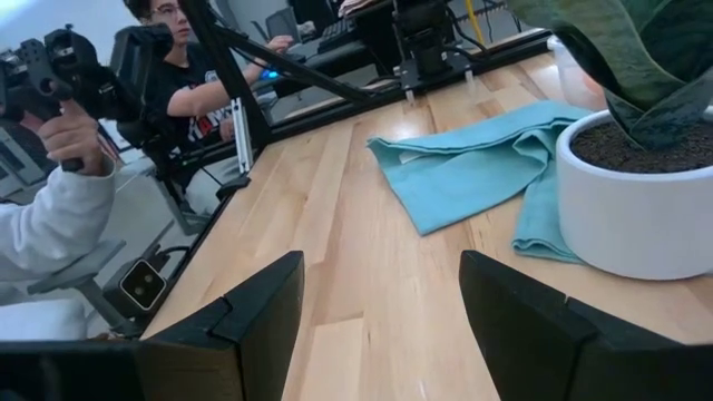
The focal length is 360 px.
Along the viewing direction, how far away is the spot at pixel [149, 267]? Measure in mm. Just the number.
405
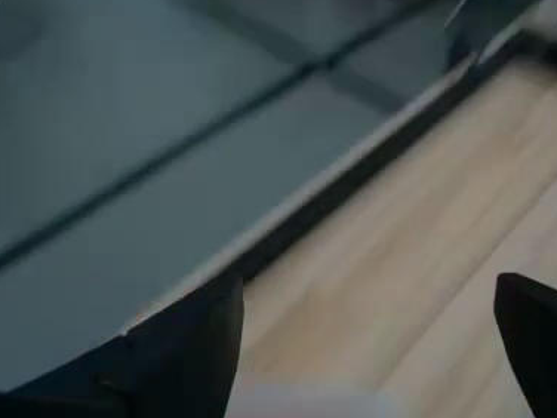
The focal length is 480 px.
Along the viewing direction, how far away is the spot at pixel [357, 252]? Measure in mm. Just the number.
395
